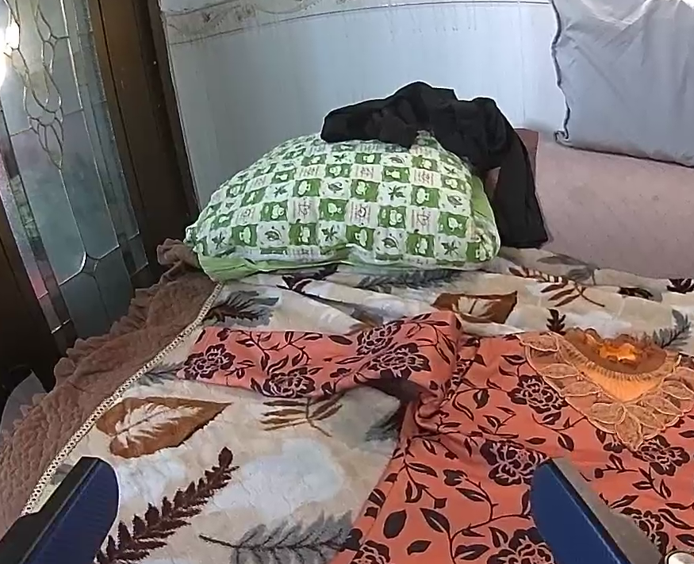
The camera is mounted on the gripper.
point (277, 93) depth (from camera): 123.2 centimeters
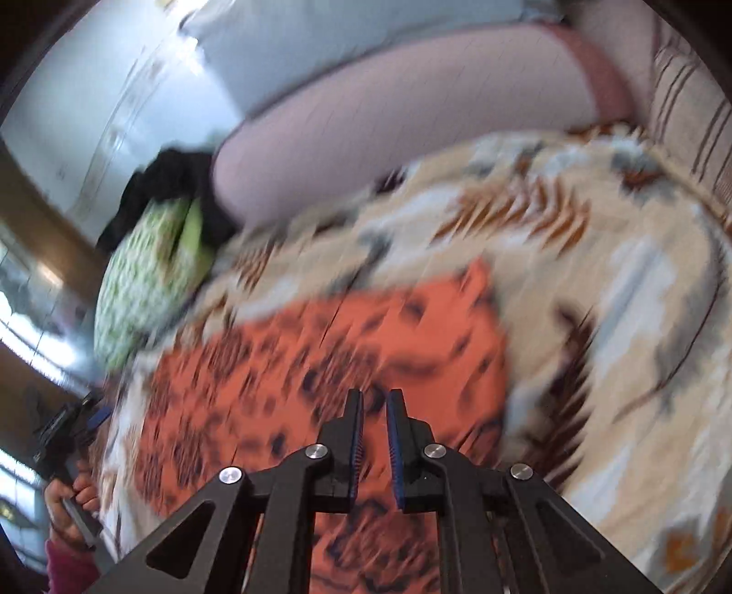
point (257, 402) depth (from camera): 23.8 centimeters
